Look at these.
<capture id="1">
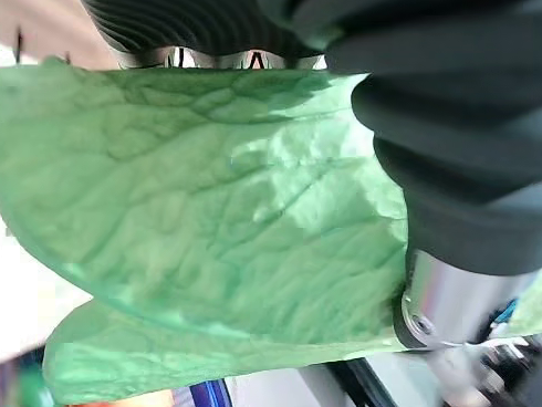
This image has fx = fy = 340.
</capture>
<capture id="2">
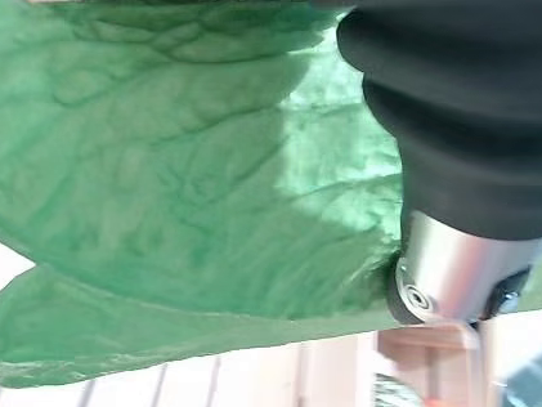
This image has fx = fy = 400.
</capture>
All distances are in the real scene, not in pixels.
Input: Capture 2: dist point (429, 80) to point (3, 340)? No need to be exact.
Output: 125 mm
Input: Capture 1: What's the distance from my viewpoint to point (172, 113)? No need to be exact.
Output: 97 mm
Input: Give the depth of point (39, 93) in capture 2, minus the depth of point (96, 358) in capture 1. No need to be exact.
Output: -30 mm
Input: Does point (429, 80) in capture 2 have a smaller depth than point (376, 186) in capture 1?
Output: yes
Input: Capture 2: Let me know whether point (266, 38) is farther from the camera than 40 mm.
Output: yes
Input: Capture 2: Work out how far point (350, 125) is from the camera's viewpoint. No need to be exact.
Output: 100 mm
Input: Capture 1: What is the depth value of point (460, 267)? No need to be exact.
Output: 76 mm
